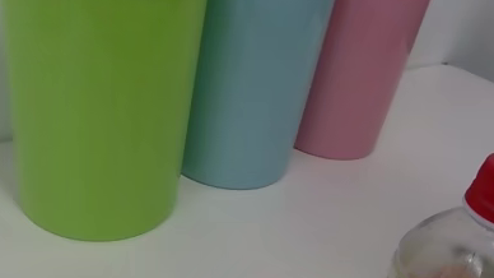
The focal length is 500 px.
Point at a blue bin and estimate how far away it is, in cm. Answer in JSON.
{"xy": [262, 35], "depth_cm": 44.7}
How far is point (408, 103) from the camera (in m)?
0.837
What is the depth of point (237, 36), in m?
0.450
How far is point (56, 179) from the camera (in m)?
0.406
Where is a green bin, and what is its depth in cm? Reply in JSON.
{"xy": [102, 65], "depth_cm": 35.3}
